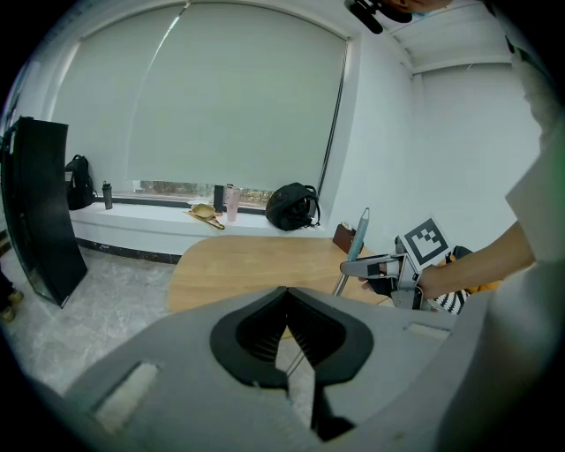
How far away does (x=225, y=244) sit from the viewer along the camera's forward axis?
542mm

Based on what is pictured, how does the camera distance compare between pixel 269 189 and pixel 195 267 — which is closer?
pixel 195 267

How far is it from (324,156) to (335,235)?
2.582 feet

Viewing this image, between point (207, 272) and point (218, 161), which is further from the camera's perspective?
point (218, 161)

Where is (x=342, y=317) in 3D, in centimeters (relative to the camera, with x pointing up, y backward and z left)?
(-5.2, -6.2, -3.2)

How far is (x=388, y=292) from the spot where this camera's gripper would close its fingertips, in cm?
23.2

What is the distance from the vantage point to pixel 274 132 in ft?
3.05

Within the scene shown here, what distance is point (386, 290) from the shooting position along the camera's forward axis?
21.3 cm

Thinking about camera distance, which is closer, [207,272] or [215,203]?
[207,272]

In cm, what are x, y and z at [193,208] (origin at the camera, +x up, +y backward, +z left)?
(11.2, -88.4, 67.6)

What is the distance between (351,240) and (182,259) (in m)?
0.75

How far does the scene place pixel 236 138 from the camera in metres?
0.86

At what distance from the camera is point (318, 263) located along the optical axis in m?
0.54

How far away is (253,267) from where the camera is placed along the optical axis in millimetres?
441

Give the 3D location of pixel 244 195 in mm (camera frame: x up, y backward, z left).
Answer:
(267, -1218, 371)

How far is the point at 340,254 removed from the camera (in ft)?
2.13

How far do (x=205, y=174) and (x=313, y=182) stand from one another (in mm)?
927

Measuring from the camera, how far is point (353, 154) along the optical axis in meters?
0.95

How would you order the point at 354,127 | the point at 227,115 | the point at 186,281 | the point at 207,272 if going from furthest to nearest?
the point at 354,127 → the point at 227,115 → the point at 207,272 → the point at 186,281

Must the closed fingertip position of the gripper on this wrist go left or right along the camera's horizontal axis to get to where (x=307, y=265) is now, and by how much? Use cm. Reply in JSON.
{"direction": "right", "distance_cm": 8.5}

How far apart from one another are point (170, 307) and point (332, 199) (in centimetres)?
117.2

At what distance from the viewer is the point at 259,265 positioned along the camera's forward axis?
0.46 metres

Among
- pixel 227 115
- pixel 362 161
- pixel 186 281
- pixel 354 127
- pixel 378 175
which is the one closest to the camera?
pixel 186 281

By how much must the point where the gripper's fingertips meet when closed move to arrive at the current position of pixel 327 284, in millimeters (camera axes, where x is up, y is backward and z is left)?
(-157, -315, -139)

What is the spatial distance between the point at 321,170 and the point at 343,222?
0.66 metres

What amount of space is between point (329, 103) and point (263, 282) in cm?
147.2

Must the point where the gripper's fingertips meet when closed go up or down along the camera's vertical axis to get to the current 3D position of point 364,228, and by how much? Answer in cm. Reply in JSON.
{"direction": "up", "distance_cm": 4.4}
